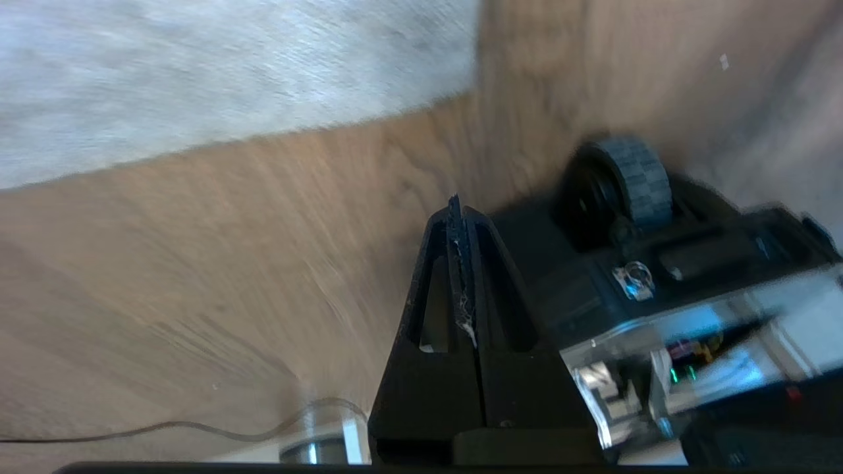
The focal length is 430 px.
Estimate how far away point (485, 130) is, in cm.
48.5
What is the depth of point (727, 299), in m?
0.383
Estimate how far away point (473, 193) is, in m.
0.570
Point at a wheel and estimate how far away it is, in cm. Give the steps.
Position in the image: (616, 185)
Edges: (554, 208), (665, 171)
Size in the image = √((665 - 554)² + (208 - 171)²) = 117 px
Real size ≈ 13.5 cm
Depth = focal length × real size / size in the image = 430 × 13.5 / 117 = 49.6 cm
